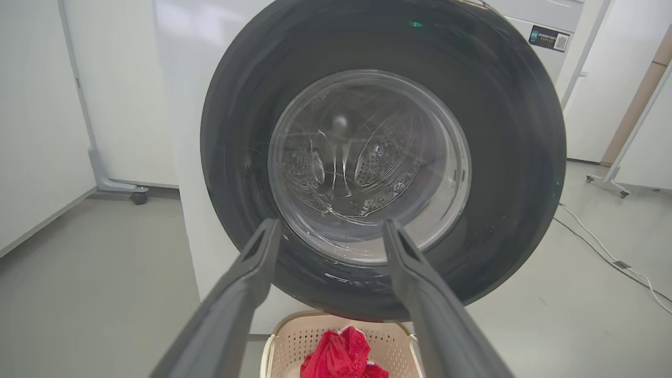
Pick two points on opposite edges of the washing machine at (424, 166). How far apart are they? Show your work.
Physical span ~ 50.8 cm
Opposite edges: (176, 166), (564, 166)
Apparent span = 564 - 176 = 388 px
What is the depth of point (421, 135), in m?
0.402
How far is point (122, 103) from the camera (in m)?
0.824
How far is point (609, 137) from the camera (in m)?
2.527
